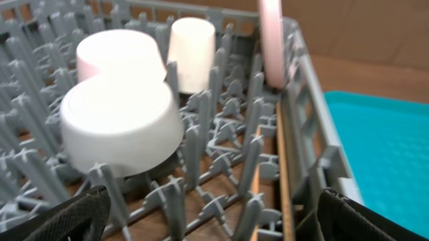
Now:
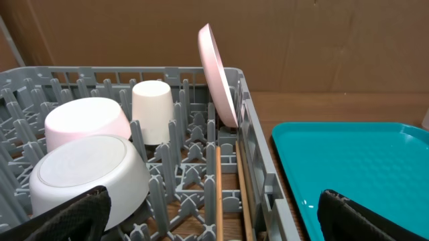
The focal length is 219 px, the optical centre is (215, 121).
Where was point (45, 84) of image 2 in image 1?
[79, 13]
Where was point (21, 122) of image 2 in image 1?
[54, 47]
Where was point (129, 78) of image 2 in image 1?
[166, 15]
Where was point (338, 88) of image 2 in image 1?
[402, 61]
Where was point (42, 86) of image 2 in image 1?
[75, 15]
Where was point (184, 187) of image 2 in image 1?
[216, 143]
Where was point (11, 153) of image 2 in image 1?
[44, 80]
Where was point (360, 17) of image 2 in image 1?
out of view
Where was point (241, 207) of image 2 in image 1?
[278, 175]
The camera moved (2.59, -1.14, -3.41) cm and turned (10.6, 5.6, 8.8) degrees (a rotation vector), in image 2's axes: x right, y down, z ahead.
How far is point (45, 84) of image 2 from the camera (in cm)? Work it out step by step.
Same point in image 1: (79, 13)
Lens distortion: small
Without the rotation = (79, 13) rotated by (-10.6, -5.6, -8.8) degrees = (45, 77)
Parallax in y = 77 - 84 = -7 px, too small to triangulate
Depth by eye ≈ 47.2 cm
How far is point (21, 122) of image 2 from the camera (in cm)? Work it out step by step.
Same point in image 1: (54, 47)
Lens distortion: small
Without the rotation = (54, 47) rotated by (-10.6, -5.6, -8.8) degrees = (18, 113)
Parallax in y = 113 - 122 = -9 px, too small to triangulate
Depth by eye ≈ 36.6 cm
